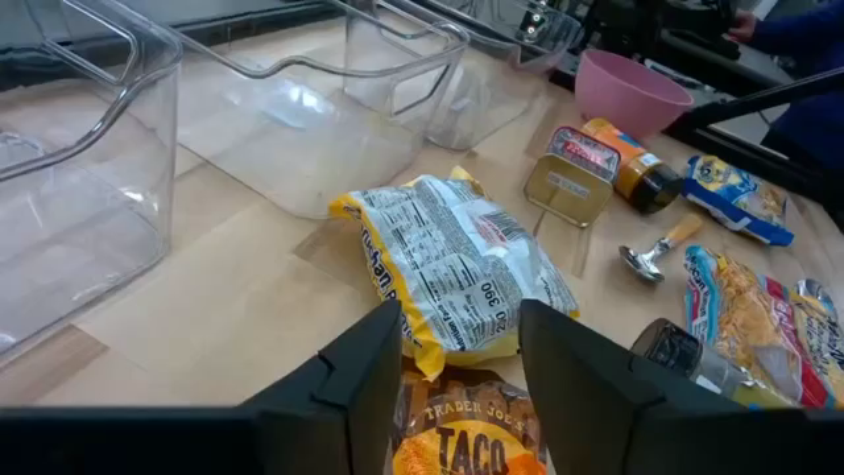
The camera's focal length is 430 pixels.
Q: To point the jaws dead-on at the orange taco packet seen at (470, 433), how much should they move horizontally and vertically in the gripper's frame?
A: Right: 1.0 cm, down: 9.2 cm.
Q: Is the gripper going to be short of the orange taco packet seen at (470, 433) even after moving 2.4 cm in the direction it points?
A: Yep.
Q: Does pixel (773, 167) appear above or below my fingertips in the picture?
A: Above.
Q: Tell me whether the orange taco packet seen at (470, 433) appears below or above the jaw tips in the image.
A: Below.
